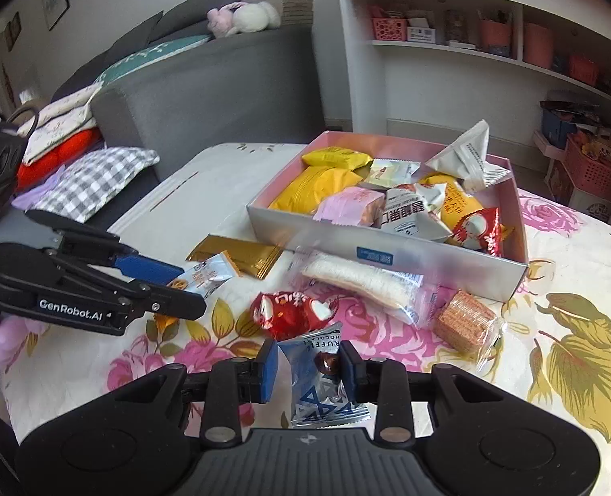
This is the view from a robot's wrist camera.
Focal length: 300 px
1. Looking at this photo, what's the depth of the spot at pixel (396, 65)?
0.968m.
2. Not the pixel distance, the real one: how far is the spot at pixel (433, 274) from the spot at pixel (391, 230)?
0.051m.
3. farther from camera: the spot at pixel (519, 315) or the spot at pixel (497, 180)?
The spot at pixel (497, 180).
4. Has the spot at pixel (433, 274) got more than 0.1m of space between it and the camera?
Yes.
